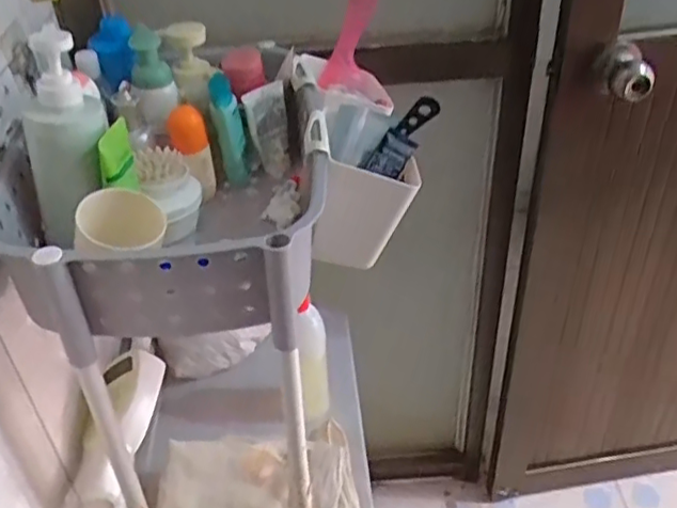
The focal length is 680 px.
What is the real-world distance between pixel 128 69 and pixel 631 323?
1.055 metres

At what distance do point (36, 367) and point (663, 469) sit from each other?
128.9cm

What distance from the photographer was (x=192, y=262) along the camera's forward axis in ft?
1.730

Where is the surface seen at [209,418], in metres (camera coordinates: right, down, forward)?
(-0.179, 0.229, 0.938)

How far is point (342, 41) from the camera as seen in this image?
2.493 feet

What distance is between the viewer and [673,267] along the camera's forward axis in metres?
1.183

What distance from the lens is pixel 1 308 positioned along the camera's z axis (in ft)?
2.046

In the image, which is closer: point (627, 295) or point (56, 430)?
point (56, 430)

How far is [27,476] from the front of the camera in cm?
65.5

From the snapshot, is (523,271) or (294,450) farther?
(523,271)

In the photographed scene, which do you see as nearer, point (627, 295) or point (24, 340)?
point (24, 340)

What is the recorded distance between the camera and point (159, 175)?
69.0 cm

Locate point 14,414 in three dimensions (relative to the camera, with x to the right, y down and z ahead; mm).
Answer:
(-312, 155, 651)

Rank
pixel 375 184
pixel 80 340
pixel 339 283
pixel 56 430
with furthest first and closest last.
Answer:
1. pixel 339 283
2. pixel 56 430
3. pixel 375 184
4. pixel 80 340

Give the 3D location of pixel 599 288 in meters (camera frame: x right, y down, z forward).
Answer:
(0.495, 0.066, 1.280)

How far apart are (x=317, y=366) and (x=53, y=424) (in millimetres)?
323

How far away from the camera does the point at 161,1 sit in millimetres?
815

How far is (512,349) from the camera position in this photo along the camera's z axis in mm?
1384

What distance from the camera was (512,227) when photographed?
47.01 inches

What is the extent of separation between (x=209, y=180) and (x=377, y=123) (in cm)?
20.6

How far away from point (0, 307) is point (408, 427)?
98.7cm

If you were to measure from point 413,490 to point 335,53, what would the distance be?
0.987m

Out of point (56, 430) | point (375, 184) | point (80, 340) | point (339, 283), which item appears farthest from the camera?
point (339, 283)
